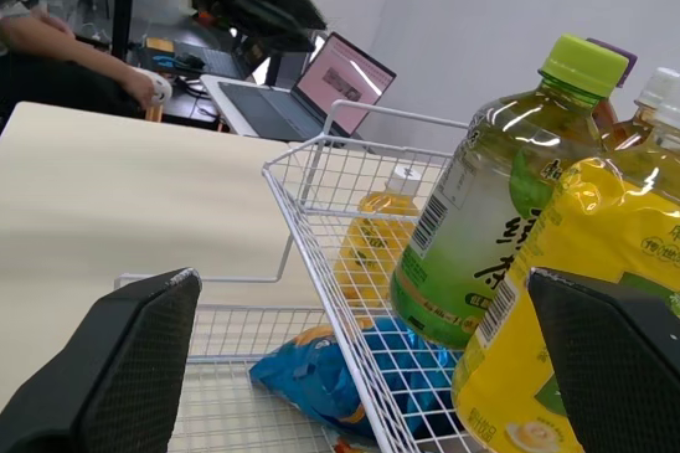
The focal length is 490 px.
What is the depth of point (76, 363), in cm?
6.3
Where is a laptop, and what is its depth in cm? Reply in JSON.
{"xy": [343, 73], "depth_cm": 127.3}
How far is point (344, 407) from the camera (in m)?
0.325
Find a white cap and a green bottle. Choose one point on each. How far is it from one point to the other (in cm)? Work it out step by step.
White cap: at (657, 87), depth ≈ 16.8 cm
Green bottle: at (483, 207), depth ≈ 21.2 cm
Difference across the image ≈ 6.2 cm
Depth difference = 21.2 - 16.8 = 4.4 cm
Distance = √(difference across the image² + depth difference²) = √(6.2² + 4.4²) = 7.6 cm
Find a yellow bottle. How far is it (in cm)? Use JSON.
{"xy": [632, 217], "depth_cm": 14.9}
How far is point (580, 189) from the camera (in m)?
0.164
